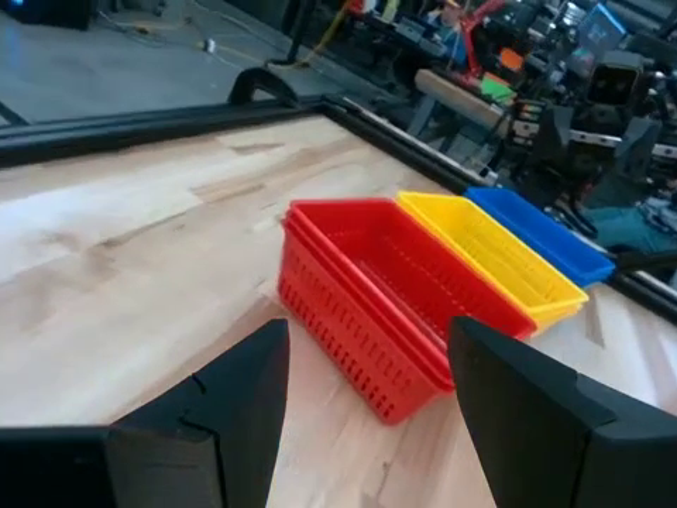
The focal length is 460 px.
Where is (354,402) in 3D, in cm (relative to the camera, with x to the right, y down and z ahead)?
(1.0, 9.2, 28.1)

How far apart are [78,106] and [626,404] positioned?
2.51 metres

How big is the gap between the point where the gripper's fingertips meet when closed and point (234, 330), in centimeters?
19.5

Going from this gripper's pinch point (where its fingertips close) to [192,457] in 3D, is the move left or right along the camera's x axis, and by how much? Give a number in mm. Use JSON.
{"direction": "left", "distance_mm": 23}

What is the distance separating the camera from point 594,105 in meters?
0.51

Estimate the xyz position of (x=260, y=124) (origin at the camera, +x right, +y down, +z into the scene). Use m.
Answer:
(-0.103, -0.169, 0.596)

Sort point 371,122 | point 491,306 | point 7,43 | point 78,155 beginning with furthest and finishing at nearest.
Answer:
point 7,43, point 371,122, point 78,155, point 491,306

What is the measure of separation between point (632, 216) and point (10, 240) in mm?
2476

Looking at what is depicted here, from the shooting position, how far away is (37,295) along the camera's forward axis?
24.6cm

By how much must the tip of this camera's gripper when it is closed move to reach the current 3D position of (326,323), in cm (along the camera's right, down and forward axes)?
(-1.5, 2.5, 18.4)

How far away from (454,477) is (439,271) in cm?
14.4

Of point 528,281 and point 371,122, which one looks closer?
point 528,281

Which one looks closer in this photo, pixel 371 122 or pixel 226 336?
pixel 226 336

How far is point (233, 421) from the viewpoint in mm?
63

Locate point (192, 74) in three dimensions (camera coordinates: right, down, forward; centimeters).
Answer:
(-100.9, -124.0, 312.3)

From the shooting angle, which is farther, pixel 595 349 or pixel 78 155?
pixel 595 349

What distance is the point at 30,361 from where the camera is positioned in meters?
0.21

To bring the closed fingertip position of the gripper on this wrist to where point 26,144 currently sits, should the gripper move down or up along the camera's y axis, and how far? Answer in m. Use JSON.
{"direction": "up", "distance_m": 0.100}

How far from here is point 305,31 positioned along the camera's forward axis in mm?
4374

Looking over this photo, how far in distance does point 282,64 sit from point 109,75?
6.637 feet

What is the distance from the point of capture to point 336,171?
58.0 cm

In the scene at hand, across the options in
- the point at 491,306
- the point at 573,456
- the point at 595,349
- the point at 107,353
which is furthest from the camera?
the point at 595,349

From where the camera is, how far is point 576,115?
20.05 inches

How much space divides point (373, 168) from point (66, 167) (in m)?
0.40

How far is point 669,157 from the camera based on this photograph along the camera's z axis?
1.568 feet

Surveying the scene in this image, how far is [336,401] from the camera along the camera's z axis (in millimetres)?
276

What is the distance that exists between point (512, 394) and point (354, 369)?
0.21 m
